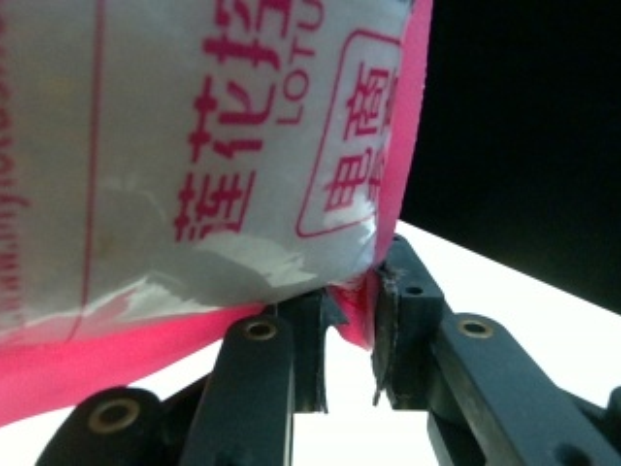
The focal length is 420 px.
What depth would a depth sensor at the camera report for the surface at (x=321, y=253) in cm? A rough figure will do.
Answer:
8
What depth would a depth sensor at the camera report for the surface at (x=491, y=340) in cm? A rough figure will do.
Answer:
7
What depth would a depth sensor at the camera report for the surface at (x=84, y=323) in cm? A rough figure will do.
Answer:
6
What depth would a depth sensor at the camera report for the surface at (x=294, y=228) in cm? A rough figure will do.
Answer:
7
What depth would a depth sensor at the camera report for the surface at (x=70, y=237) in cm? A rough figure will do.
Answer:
5
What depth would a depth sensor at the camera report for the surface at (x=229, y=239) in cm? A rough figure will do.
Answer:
6
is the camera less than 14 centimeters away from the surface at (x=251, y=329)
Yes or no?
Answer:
Yes
